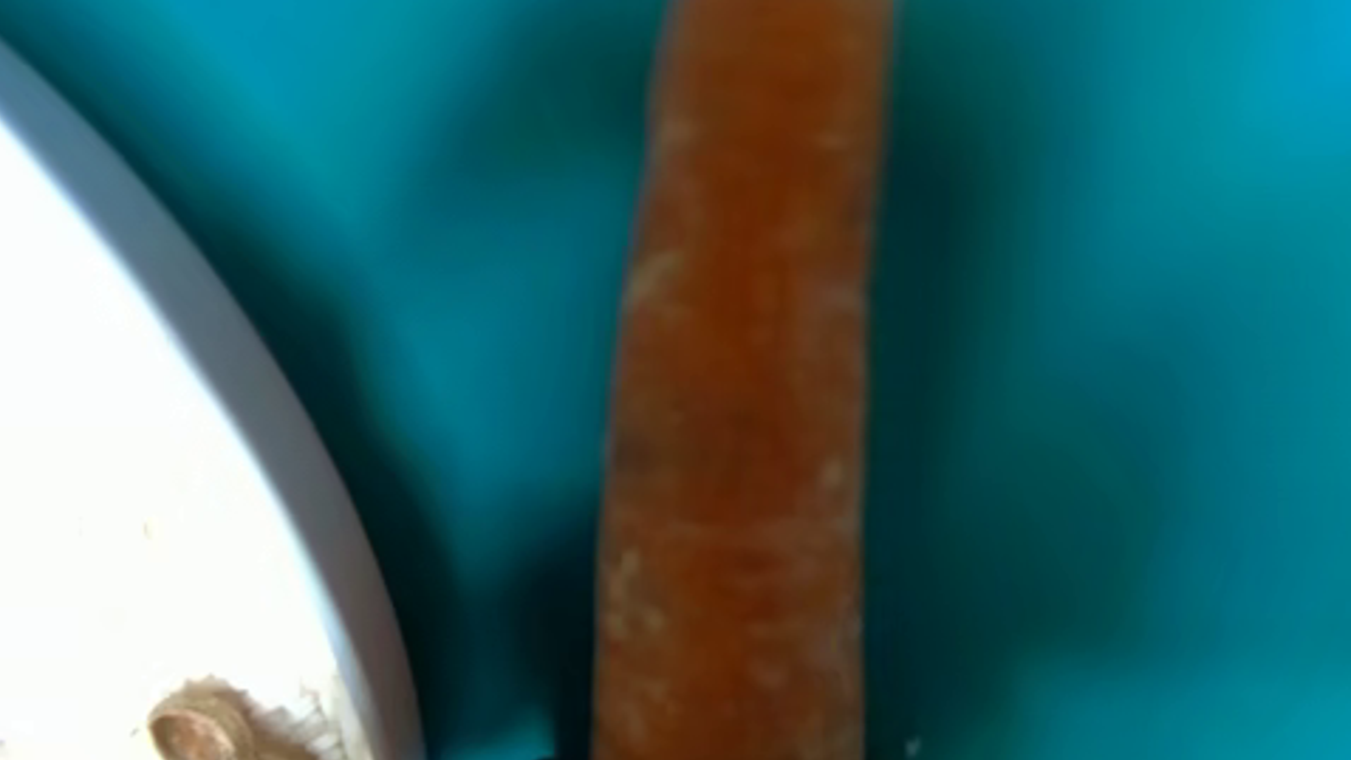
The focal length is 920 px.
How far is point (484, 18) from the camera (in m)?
0.07
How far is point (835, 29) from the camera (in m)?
0.06
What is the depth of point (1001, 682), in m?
0.09
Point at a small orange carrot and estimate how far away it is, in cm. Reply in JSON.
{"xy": [727, 682], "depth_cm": 6.9}
